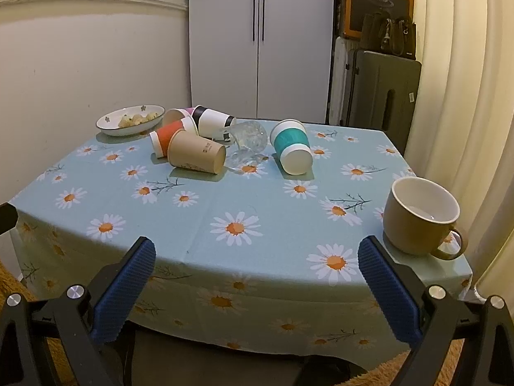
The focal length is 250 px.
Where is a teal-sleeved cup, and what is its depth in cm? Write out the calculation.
Pixel: (289, 137)
Endpoints: (276, 152), (308, 142)
Size in pixels = √((308 - 276)² + (152 - 142)²) = 34 px
Physical size ≈ 6.0 cm
Distance from the camera = focal length · physical size / size in pixels = 250 · 6.0 / 34 = 44.1 cm
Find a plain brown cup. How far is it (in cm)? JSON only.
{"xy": [410, 224], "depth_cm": 24.4}
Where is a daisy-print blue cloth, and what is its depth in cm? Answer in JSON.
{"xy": [257, 269], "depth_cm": 26.5}
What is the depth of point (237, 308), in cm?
29.3
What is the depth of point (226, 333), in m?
0.341
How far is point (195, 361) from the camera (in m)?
0.480
